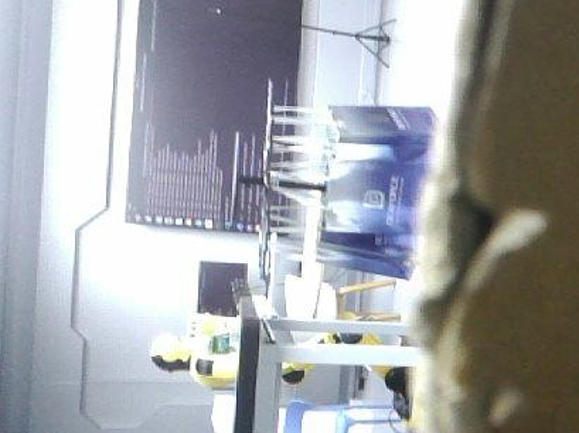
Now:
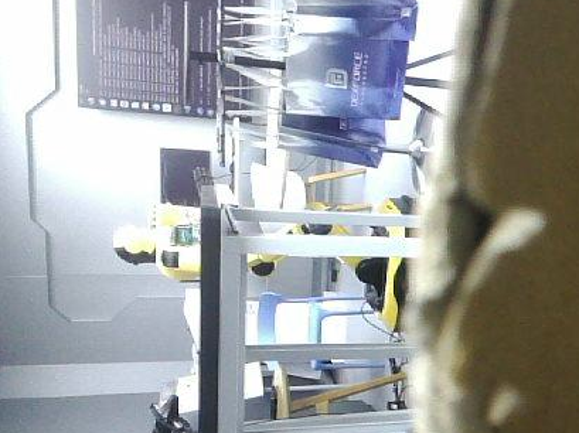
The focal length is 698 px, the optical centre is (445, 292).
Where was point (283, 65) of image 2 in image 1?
[324, 188]
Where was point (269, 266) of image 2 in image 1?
[299, 374]
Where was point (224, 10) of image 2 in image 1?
[272, 140]
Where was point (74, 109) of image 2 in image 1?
[121, 225]
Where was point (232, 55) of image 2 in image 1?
[278, 179]
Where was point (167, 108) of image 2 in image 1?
[209, 224]
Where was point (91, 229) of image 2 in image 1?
[128, 337]
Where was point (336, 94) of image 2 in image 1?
[373, 213]
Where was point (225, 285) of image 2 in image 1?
[260, 390]
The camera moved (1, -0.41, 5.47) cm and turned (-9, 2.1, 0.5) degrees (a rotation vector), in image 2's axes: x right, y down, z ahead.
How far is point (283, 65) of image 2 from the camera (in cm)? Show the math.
Same point in image 1: (324, 188)
Lens distortion: small
Without the rotation = (324, 188) rotated by (9, -2.1, -0.5) degrees = (291, 72)
Shift in x = 291 - 283 = 8 px, too small to triangulate
Estimated depth ≈ 242.4 cm
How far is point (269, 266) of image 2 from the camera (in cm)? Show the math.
Same point in image 1: (299, 374)
Lens distortion: small
Without the rotation = (299, 374) rotated by (9, -2.1, -0.5) degrees = (273, 266)
Shift in x = 273 - 269 = 4 px, too small to triangulate
Estimated depth ≈ 362.0 cm
